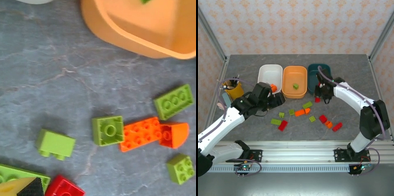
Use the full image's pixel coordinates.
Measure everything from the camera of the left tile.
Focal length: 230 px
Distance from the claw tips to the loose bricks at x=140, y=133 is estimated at 8 in.
